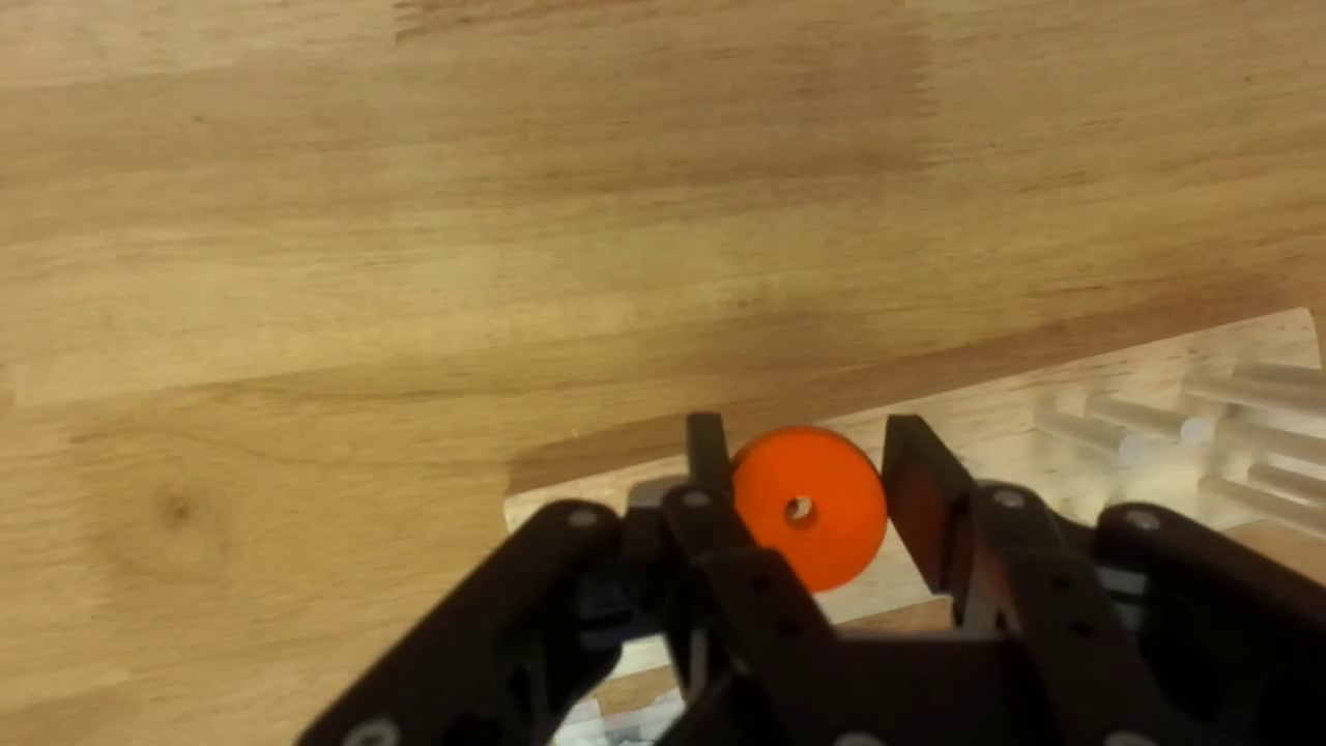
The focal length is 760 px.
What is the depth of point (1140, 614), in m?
0.116
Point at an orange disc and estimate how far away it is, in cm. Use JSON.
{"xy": [808, 488], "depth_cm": 16.9}
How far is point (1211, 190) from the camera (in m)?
0.206
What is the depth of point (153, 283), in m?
0.194
